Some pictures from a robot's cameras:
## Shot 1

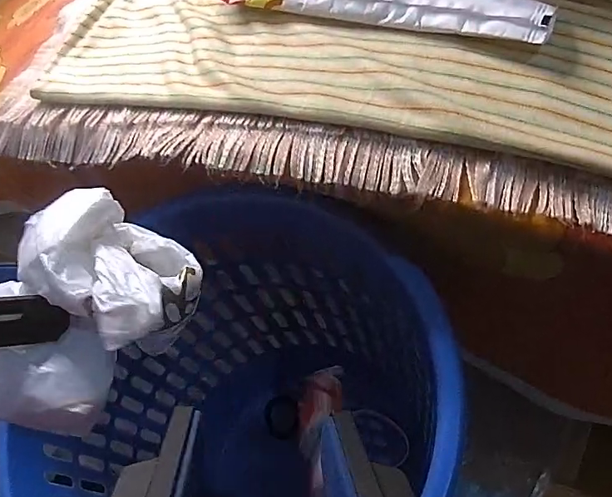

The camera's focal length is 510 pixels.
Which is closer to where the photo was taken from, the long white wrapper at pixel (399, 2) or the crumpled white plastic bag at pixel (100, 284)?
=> the crumpled white plastic bag
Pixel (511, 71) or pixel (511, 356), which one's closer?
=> pixel (511, 71)
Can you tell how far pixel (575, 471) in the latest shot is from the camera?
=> 14.5 inches
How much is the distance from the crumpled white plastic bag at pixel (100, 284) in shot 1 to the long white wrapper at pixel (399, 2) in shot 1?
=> 7.3 inches
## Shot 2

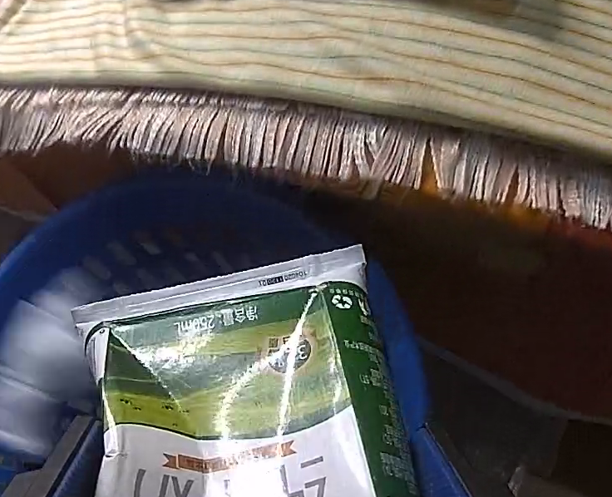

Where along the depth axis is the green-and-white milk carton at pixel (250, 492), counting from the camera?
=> 3.8 inches
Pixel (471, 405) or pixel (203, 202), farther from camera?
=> pixel (471, 405)
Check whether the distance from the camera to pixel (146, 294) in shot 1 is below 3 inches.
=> no
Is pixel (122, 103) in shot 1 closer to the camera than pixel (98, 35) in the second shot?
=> no
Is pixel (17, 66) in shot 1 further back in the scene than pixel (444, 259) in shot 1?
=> yes
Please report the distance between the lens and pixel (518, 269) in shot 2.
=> 6.7 inches
